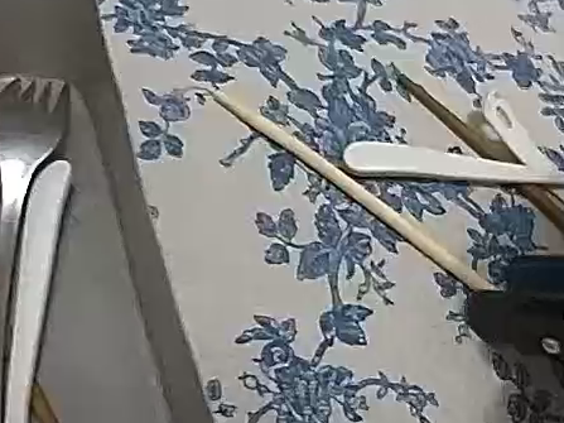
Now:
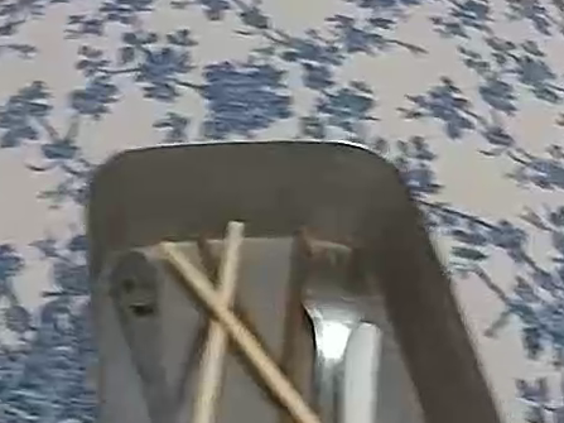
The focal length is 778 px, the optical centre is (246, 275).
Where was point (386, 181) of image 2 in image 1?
out of view
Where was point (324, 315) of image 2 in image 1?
[6, 155]
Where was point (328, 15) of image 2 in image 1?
out of view
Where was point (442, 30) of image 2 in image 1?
out of view
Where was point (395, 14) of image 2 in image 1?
out of view
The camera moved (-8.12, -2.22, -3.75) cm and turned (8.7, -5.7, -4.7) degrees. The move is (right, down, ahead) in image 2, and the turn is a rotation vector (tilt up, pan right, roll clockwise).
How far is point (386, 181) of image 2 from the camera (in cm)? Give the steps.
In image 1: out of view, so can't triangulate
Estimated depth ≈ 30.0 cm
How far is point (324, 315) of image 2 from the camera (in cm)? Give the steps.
In image 1: (6, 155)
Lens distortion: too large to triangulate
Estimated depth ≈ 29.5 cm
